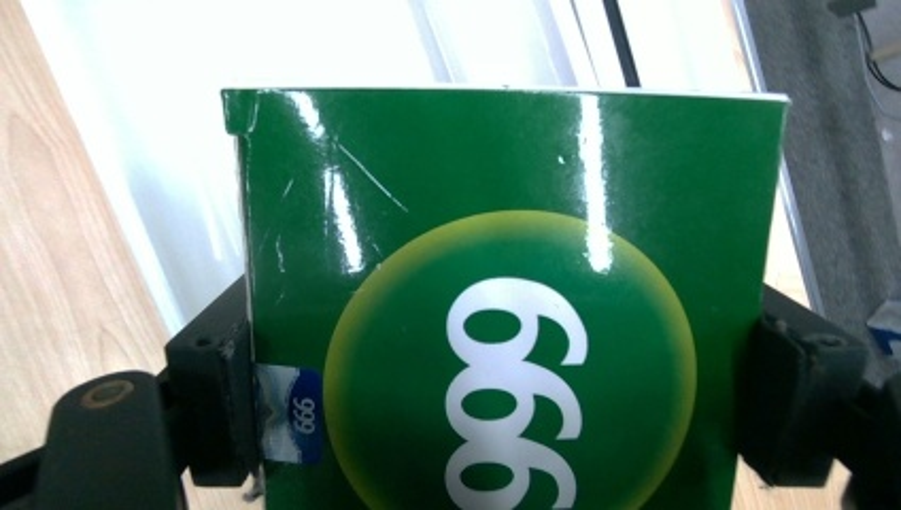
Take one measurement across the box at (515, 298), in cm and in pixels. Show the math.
Real span: about 7.8 cm
Edge pixels: (251, 298), (759, 298)
Span in the image = 759 - 251 = 508 px
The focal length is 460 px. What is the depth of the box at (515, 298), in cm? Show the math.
Depth = focal length * real span / span in the image = 460 * 7.8 / 508 = 7.1 cm
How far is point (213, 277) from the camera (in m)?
0.27
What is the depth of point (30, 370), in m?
0.26
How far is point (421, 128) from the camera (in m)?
0.07
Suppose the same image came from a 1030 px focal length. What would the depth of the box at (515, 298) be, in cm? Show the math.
Depth = focal length * real span / span in the image = 1030 * 7.8 / 508 = 15.8 cm
